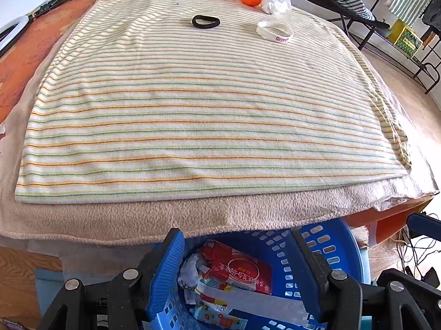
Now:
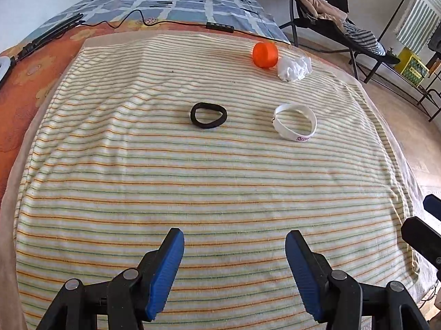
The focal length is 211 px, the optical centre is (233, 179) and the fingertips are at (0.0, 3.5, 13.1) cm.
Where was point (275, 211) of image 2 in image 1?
[258, 69]
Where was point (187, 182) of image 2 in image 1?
[188, 50]
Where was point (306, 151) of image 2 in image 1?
[284, 48]
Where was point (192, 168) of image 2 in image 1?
[193, 44]
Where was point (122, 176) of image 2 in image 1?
[139, 48]
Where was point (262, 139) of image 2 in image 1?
[248, 37]
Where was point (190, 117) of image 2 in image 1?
[191, 22]
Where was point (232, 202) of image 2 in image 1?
[223, 60]
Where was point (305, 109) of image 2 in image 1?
[285, 26]
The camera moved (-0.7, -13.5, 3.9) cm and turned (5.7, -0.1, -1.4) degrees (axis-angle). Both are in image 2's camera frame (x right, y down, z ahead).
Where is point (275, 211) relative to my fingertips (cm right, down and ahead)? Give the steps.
Same point in image 1: (258, 69)
Lens distortion: too large to triangulate
Depth by eye ≈ 19.5 cm
Right of the camera = (x - centre x) * depth / focal length = (275 - 233) * 19.5 / 211 = 3.9 cm
Down from the camera = (y - centre y) * depth / focal length = (211 - 179) * 19.5 / 211 = 3.0 cm
Offset = (right, down, depth) - fingertips = (3.9, 3.0, 19.5) - (0.0, 3.5, 13.1) = (3.9, -0.5, 6.4) cm
Would closing now pinch that exact spot? no
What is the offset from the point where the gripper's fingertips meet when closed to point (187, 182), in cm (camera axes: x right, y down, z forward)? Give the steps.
Same point in image 1: (188, 50)
Lens distortion: too large to triangulate
Depth by eye ≈ 18.6 cm
Right of the camera = (x - centre x) * depth / focal length = (187 - 233) * 18.6 / 211 = -4.1 cm
Down from the camera = (y - centre y) * depth / focal length = (182 - 179) * 18.6 / 211 = 0.3 cm
Offset = (right, down, depth) - fingertips = (-4.1, 0.3, 18.6) - (0.0, 3.5, 13.1) = (-4.1, -3.2, 5.5) cm
Would closing now pinch that exact spot? no
